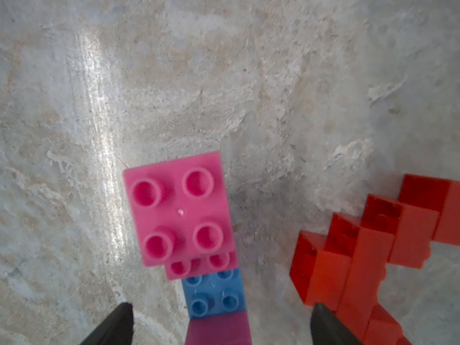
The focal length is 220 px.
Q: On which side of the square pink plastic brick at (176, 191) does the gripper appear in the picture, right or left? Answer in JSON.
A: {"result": "right"}
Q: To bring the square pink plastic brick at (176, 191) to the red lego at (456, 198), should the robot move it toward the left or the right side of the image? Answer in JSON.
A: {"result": "right"}
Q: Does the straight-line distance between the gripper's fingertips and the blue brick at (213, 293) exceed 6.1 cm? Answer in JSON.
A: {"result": false}
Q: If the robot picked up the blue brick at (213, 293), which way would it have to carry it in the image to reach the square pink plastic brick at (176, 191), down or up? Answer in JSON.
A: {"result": "up"}
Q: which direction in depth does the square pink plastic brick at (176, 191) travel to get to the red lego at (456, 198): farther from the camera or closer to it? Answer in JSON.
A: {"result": "farther"}
